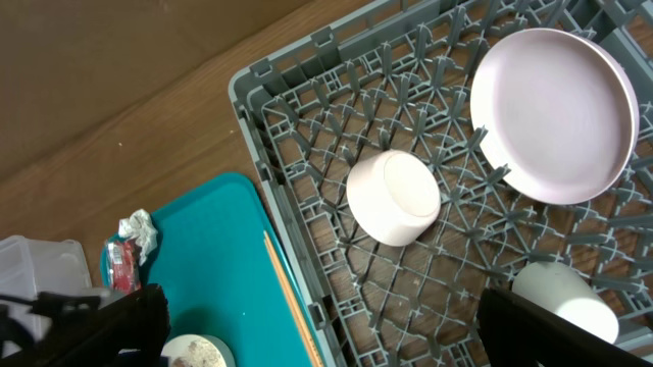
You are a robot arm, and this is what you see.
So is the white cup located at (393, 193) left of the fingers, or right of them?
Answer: right
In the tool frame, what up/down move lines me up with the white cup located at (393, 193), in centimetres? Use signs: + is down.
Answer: 9.1
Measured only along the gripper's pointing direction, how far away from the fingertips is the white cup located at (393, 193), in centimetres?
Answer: 25.5
